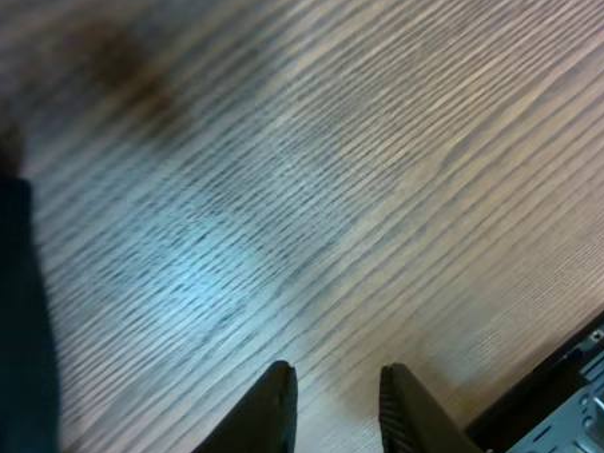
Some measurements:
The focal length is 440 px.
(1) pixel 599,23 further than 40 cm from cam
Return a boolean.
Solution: false
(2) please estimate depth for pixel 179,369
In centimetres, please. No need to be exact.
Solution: Estimated at 16 cm.
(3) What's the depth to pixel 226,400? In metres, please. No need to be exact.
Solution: 0.18 m from the camera.
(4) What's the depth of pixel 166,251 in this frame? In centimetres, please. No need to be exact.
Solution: Around 14 cm.
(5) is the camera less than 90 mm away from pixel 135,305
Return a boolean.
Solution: false
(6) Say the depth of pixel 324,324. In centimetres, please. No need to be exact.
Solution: Pixel 324,324 sits about 18 cm away.
